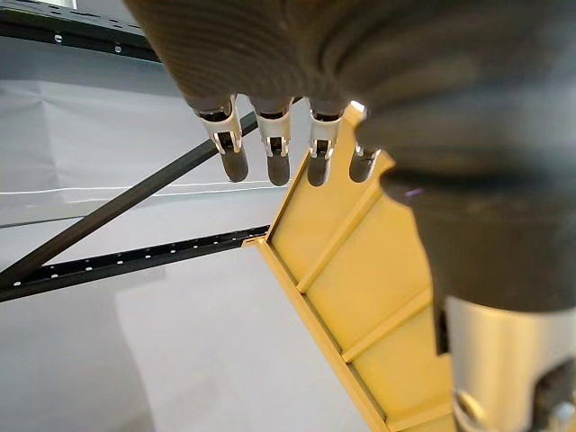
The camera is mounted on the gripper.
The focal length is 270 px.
Question: Is the camera closer to the point at (463,350) than to the point at (187,332)? (yes/no)
Answer: Yes.

Question: From where the camera is, is the point at (147,302) the more distant one compared to the point at (212,60)? (yes/no)
Answer: Yes.

